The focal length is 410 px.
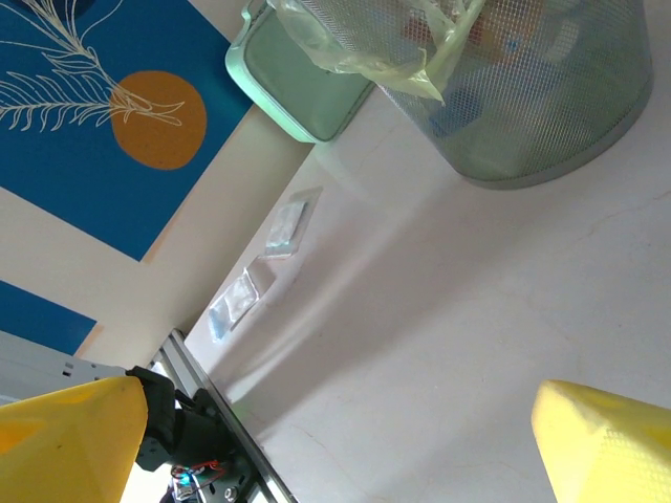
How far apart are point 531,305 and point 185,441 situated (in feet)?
1.312

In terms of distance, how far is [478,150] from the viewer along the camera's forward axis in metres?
0.410

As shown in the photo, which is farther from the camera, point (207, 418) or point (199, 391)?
point (199, 391)

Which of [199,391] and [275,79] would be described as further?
[275,79]

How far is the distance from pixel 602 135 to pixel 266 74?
0.480 meters

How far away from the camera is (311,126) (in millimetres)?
717

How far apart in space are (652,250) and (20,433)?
15.13 inches

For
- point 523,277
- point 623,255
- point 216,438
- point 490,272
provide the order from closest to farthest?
point 623,255
point 523,277
point 490,272
point 216,438

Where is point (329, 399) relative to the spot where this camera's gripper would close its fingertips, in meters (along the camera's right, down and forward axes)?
(-0.005, 0.127, 0.351)

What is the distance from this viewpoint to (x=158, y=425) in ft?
1.432

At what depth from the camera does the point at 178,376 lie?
0.685 meters

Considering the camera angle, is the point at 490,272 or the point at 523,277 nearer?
the point at 523,277

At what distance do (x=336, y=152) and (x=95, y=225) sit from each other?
1.388 ft

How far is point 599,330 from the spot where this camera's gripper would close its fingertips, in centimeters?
29.3

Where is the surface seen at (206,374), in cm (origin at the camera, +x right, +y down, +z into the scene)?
(-19.9, 19.2, 64.0)

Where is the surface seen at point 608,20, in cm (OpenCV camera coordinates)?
(22.1, -18.6, 32.8)

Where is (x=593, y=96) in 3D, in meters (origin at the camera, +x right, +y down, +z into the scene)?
(0.229, -0.136, 0.358)

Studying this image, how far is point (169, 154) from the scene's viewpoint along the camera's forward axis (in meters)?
0.717

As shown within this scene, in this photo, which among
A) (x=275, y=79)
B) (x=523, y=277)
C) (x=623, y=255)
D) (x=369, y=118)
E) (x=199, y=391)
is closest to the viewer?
(x=623, y=255)

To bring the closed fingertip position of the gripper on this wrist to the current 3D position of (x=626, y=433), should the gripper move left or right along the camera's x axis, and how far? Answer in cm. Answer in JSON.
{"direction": "right", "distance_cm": 4.7}

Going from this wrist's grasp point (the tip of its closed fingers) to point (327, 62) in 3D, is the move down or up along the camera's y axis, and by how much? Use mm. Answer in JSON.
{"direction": "up", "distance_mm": 193}

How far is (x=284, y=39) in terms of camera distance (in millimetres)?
652

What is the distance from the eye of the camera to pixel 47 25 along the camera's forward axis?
587 millimetres

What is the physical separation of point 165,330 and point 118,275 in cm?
14.0

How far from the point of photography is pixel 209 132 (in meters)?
0.748

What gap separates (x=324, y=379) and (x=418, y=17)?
0.364m

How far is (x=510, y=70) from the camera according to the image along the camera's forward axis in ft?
1.065
